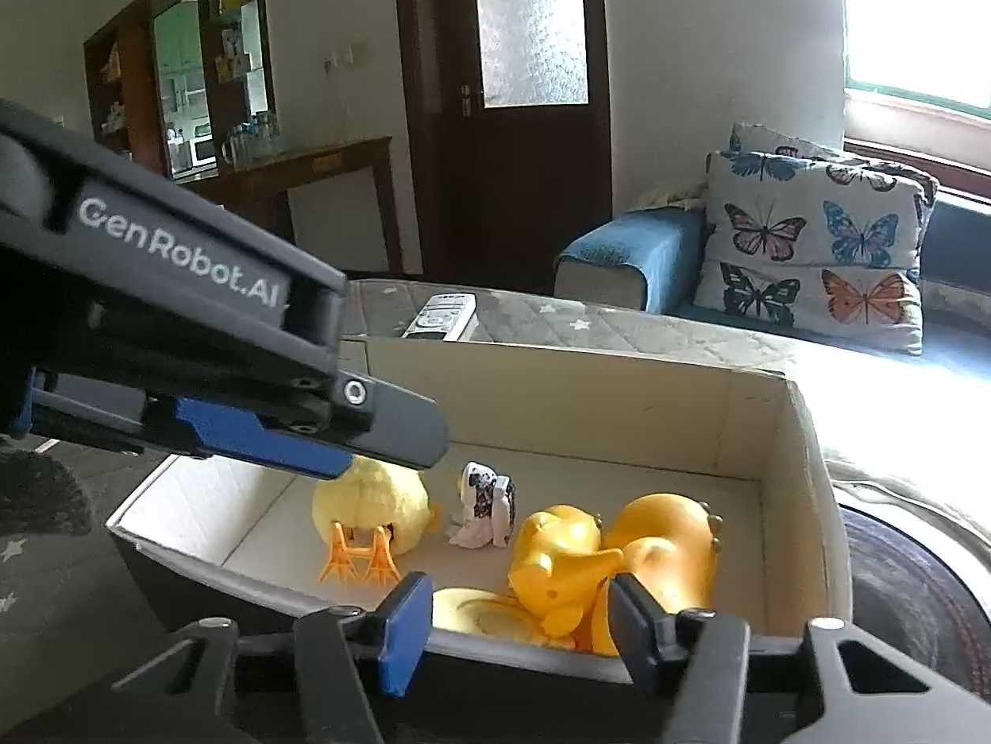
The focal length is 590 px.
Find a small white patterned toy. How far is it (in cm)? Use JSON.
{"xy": [484, 505], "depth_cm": 26.6}
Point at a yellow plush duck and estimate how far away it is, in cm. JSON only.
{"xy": [373, 501], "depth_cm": 24.1}
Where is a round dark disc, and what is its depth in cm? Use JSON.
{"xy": [917, 608], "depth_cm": 23.2}
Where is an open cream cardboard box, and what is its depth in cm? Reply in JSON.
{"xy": [599, 401], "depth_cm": 31.7}
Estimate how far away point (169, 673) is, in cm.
7.1
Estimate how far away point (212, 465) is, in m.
0.27
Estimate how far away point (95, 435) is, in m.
0.12
